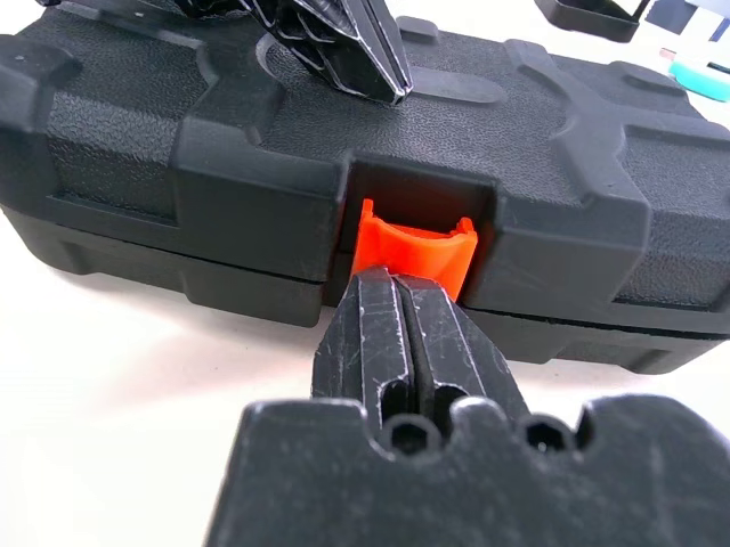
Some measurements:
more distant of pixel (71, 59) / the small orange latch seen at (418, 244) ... pixel (71, 59)
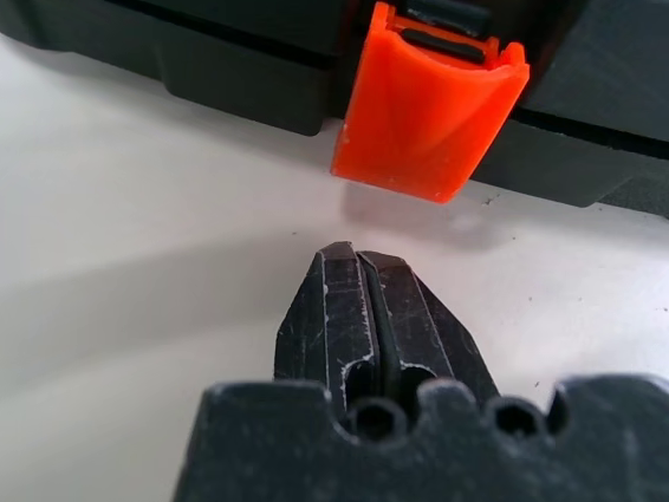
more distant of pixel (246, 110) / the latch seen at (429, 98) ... pixel (246, 110)
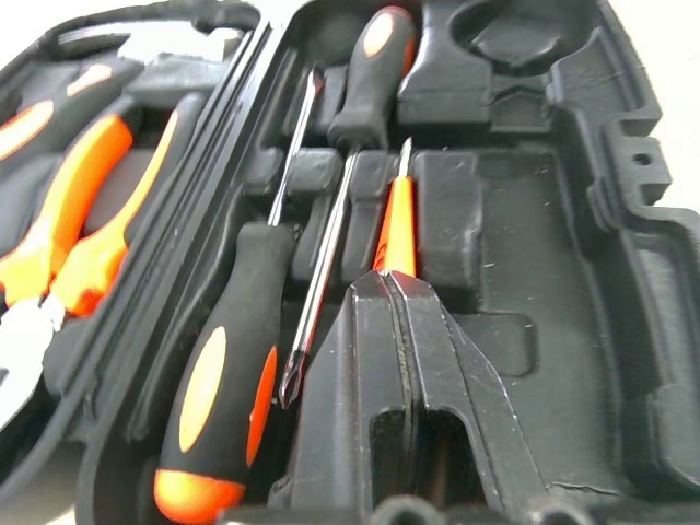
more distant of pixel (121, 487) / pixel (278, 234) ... pixel (278, 234)
